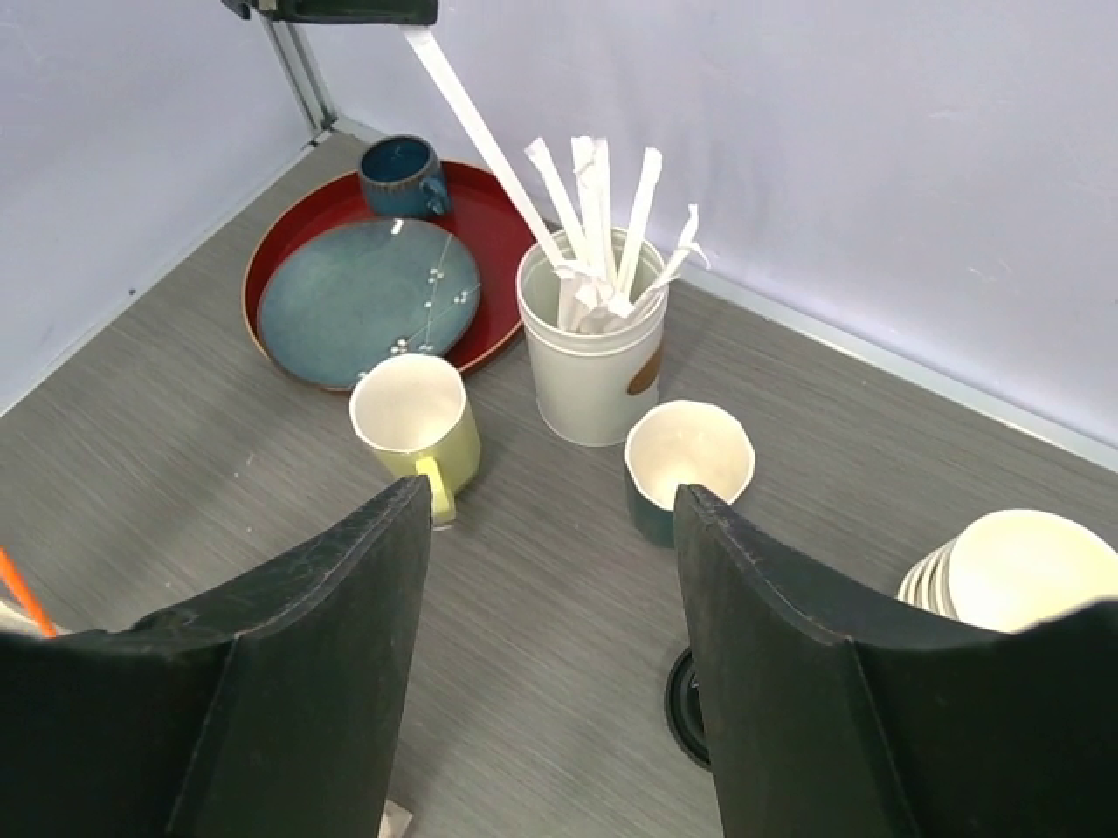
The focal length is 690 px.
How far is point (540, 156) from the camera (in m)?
0.46
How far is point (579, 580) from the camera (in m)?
0.53
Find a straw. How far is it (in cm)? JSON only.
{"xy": [421, 39], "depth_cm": 34.2}
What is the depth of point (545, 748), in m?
0.47
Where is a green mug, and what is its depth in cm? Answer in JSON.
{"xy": [682, 444], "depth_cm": 47.8}
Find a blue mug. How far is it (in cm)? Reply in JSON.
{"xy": [402, 175], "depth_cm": 71.8}
